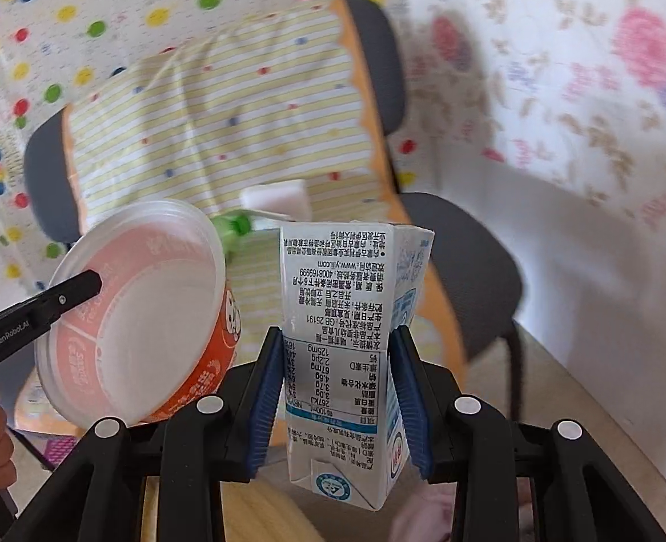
camera to point (120, 402) distance pls
=> 0.185m
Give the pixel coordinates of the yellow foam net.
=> Yellow foam net not found
